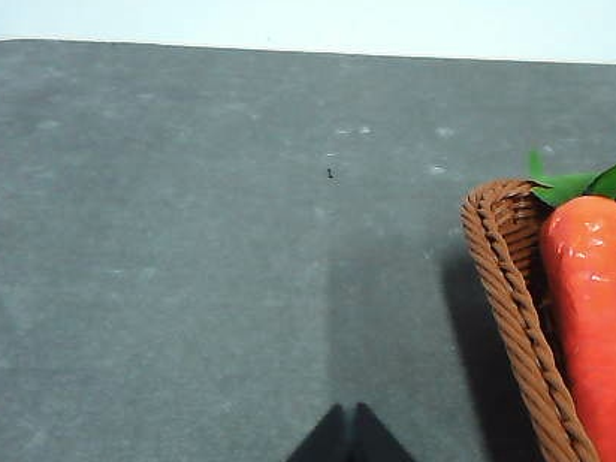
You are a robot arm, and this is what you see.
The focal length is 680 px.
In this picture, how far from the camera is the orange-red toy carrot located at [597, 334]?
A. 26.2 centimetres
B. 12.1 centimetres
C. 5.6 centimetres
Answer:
A
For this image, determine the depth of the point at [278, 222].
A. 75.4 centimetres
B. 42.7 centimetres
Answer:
B
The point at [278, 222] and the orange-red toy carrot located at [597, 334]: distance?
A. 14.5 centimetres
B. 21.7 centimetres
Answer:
B
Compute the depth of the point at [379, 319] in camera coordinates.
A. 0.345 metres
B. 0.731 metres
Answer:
A
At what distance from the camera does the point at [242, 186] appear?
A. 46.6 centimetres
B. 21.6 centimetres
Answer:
A
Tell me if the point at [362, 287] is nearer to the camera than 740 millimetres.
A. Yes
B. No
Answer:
A
